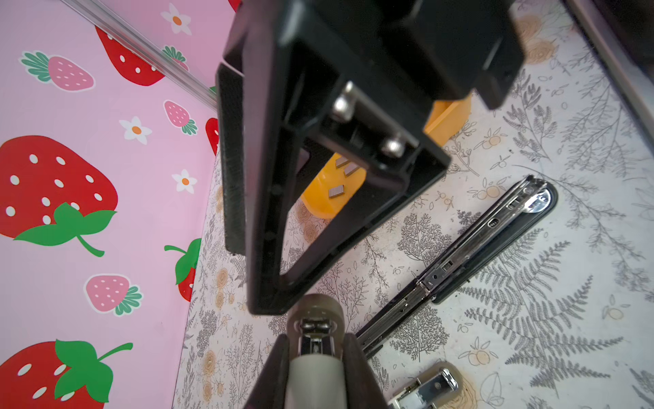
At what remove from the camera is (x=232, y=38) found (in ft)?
0.254

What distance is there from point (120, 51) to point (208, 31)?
0.715ft

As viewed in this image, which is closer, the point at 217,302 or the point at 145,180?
the point at 217,302

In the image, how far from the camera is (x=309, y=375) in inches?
2.76

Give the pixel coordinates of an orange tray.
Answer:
[318,207]

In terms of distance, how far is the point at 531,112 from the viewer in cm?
24.6

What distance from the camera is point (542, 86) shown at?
0.247 m

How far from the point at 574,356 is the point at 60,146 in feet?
2.566

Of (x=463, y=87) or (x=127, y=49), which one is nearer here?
(x=463, y=87)

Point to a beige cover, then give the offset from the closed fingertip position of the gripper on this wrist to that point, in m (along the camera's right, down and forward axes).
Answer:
(315, 306), offset (0.000, -0.013, 0.005)

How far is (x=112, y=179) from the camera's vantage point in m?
0.493

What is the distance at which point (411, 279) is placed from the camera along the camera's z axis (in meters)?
0.269

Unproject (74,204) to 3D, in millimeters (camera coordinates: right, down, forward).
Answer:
(-467, -18, 439)

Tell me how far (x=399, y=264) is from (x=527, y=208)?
0.436 ft

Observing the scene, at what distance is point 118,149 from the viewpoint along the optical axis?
514 mm

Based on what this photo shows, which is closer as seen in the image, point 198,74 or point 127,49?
point 127,49

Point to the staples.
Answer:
(336,191)

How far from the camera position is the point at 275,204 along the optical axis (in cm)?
6.3

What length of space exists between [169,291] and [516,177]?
0.662 meters

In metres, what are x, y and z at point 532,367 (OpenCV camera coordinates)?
(0.184, 0.122, 0.194)
